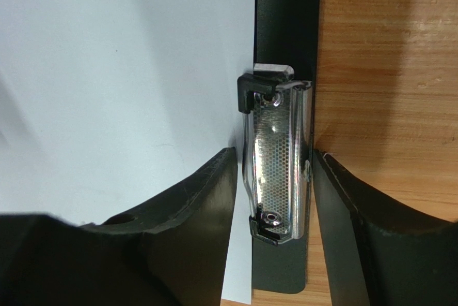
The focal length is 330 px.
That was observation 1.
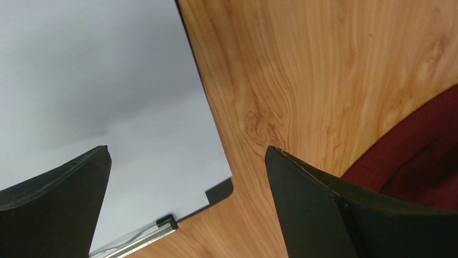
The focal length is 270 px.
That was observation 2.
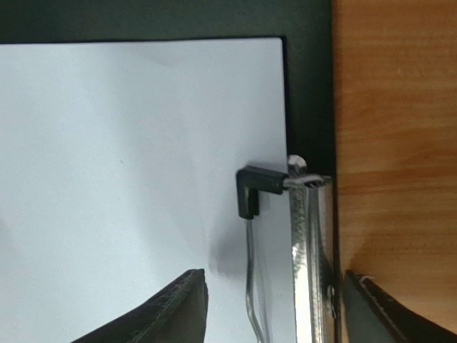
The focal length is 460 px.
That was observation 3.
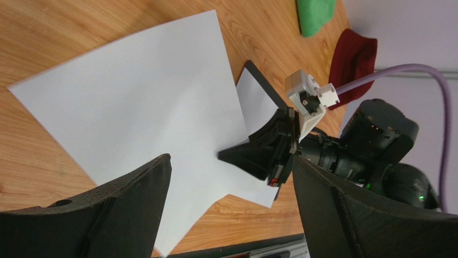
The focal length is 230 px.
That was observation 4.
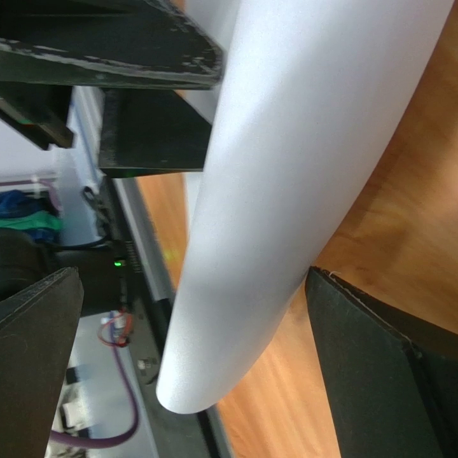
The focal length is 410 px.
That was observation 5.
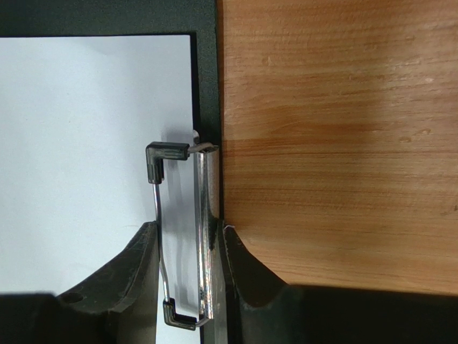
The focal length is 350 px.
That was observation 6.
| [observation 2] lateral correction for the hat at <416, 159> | Right: 0.270 m. |
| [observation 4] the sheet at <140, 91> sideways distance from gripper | Left: 0.110 m. |
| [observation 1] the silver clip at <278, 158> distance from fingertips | 0.005 m. |
